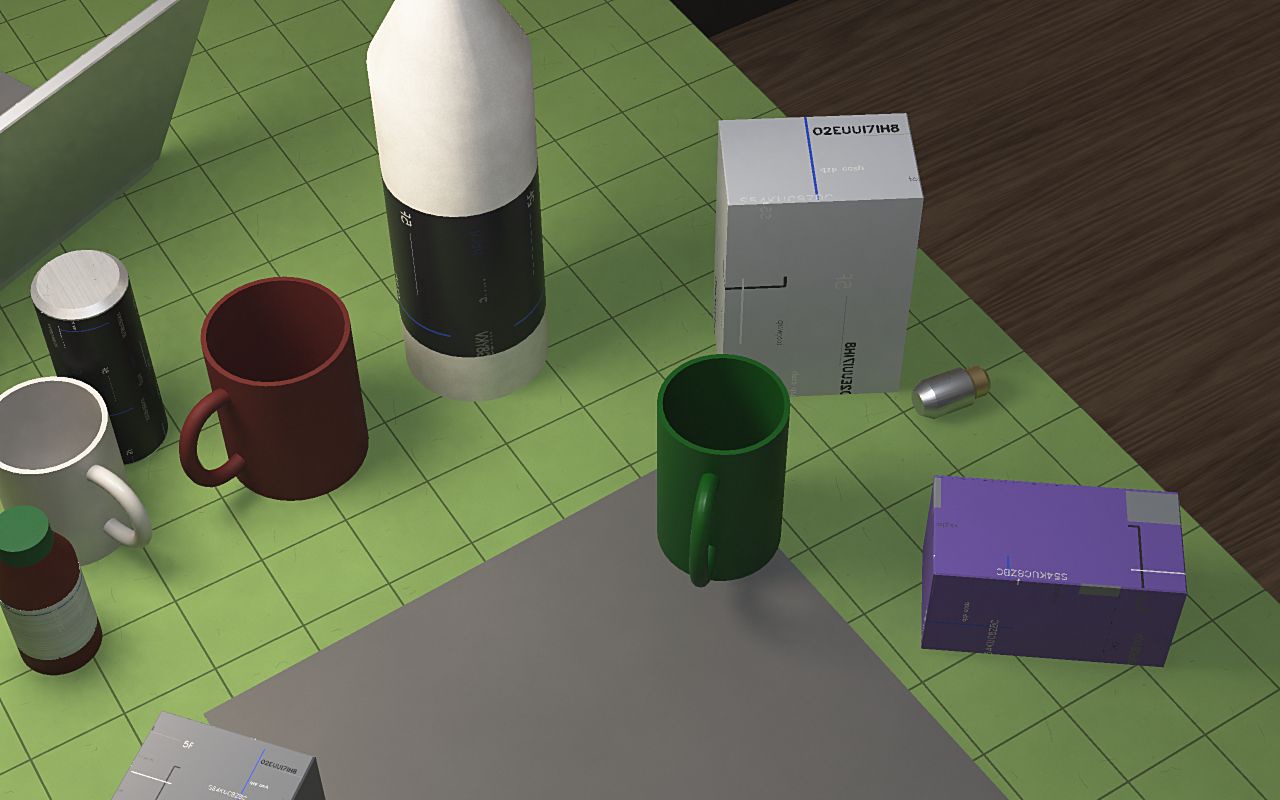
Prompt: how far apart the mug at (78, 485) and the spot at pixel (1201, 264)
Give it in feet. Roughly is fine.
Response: 5 ft

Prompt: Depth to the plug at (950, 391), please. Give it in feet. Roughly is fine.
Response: 4 ft

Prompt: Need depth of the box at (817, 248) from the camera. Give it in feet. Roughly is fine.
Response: 4 ft

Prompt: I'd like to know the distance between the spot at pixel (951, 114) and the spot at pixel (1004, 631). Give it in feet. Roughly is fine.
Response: 5 ft

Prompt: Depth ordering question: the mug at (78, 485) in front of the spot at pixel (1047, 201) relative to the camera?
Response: yes

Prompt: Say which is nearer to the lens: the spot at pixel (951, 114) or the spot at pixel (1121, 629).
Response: the spot at pixel (1121, 629)

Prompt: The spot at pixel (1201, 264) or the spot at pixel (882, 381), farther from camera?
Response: the spot at pixel (1201, 264)

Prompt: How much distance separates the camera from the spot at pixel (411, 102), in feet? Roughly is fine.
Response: 4 ft

